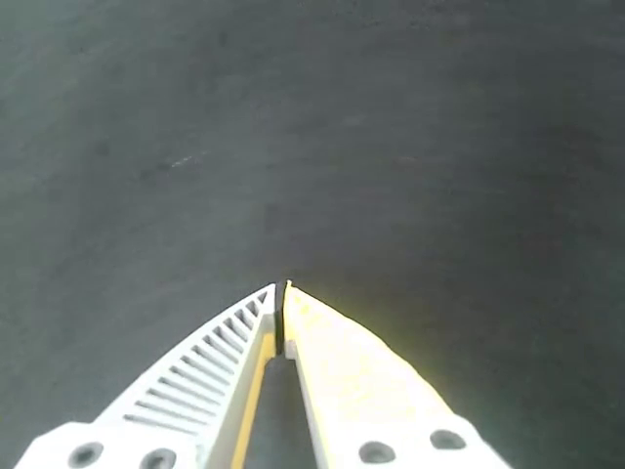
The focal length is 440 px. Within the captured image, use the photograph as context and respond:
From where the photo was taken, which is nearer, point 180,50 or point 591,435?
point 591,435

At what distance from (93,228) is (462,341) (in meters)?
0.118

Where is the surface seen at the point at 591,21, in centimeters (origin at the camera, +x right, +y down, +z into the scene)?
(9.6, -6.9, 14.6)

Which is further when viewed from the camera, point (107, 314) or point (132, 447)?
point (107, 314)

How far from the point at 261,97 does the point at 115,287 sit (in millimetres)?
76

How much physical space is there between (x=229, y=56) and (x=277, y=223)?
0.192ft

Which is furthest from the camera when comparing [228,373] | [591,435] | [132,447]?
[591,435]

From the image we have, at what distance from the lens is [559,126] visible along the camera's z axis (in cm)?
14.1

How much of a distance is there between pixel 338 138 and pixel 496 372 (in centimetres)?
8.5

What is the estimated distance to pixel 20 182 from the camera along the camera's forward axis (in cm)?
14.2

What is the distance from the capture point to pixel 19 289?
0.450 feet

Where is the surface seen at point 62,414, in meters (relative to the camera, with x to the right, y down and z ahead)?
(-0.070, 0.055, 0.131)

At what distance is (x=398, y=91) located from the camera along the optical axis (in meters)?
0.144

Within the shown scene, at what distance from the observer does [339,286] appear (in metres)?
0.135

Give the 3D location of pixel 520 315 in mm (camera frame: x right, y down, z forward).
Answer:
(65, 26, 133)

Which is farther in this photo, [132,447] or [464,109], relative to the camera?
[464,109]

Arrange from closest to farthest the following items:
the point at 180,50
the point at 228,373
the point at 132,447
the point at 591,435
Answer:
the point at 132,447, the point at 228,373, the point at 591,435, the point at 180,50

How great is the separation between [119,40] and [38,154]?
1.82 inches

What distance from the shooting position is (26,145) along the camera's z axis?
0.144 metres

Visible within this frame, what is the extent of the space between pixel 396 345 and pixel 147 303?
0.250 feet

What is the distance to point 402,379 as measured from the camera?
8.6 centimetres

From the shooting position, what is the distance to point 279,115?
14.4 cm

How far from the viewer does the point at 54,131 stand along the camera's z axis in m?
0.145
